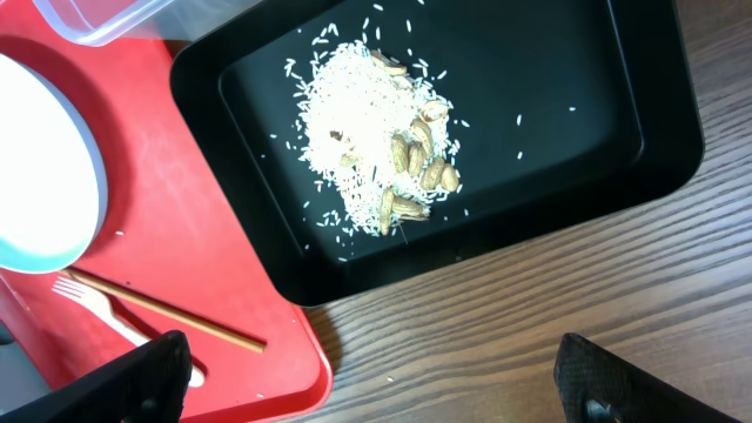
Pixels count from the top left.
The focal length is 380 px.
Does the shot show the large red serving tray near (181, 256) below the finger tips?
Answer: No.
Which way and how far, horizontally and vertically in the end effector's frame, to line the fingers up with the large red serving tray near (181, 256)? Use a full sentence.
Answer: It's 6.5 inches left and 3.9 inches down in the gripper's frame.
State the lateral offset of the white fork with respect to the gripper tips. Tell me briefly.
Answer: My estimate is 10.8 inches left.
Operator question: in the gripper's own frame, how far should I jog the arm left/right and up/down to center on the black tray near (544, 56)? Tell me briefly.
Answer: Move 4.1 inches right and 2.4 inches up.
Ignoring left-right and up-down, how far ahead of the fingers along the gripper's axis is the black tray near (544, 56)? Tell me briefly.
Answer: The black tray near (544, 56) is 7.1 inches ahead.
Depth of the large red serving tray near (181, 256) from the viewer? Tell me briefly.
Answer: About 12.7 inches.
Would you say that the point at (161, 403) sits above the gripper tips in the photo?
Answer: No.
